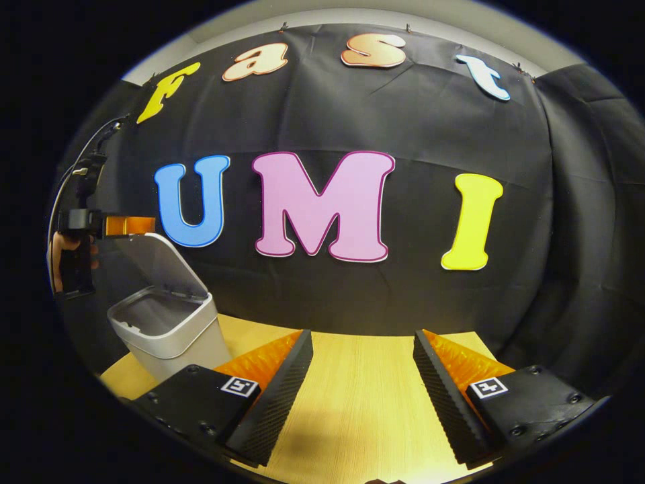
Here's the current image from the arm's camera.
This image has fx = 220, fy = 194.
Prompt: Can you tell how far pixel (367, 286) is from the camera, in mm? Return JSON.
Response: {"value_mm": 572}

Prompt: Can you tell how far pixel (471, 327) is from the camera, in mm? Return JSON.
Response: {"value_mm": 559}

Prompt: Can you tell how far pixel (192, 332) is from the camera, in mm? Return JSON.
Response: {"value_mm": 290}

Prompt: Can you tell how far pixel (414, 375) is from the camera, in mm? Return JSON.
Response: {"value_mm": 428}

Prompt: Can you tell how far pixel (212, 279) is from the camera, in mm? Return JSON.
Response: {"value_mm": 657}

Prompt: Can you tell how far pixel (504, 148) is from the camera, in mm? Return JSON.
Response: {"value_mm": 416}

